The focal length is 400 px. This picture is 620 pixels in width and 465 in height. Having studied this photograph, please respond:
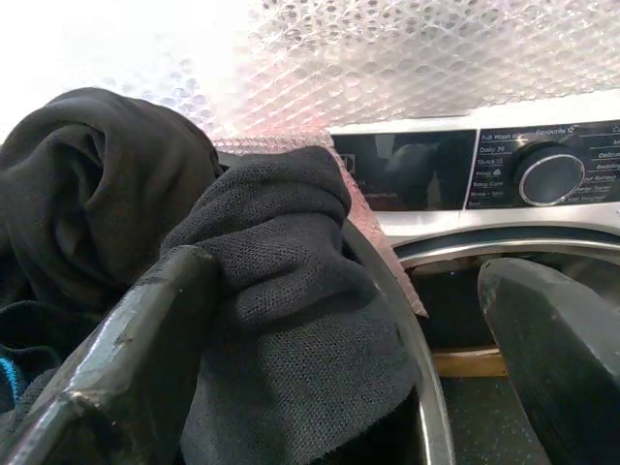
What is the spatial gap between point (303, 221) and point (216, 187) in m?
0.027

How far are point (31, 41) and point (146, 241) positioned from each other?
0.419 ft

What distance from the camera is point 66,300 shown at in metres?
0.149

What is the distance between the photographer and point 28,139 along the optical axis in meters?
0.122

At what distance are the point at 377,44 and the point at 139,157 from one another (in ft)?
0.409

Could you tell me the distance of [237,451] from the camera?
0.338 ft

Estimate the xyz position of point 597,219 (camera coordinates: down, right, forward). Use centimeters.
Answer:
(-1.1, 26.2, 36.0)

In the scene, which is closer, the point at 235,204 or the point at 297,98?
the point at 235,204

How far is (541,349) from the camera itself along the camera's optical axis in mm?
74

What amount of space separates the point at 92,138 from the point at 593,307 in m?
0.137

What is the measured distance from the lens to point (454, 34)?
183 millimetres

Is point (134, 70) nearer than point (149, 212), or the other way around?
point (149, 212)

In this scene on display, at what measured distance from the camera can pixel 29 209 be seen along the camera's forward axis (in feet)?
0.408

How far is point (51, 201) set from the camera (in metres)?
0.125

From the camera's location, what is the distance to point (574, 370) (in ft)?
0.211

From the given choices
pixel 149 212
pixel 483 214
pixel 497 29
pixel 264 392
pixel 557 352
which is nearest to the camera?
pixel 557 352

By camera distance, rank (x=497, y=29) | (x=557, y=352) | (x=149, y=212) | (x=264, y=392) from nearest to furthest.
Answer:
(x=557, y=352), (x=264, y=392), (x=149, y=212), (x=497, y=29)

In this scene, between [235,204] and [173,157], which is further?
[173,157]

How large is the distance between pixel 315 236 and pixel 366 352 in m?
0.036

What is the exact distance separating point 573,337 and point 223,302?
3.03 inches

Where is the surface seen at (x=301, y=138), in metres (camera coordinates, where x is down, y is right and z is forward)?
(-0.055, -0.007, 0.230)

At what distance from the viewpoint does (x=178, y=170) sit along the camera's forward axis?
0.479ft

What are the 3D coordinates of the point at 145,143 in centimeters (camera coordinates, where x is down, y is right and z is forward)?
(-3.0, -5.8, 13.4)
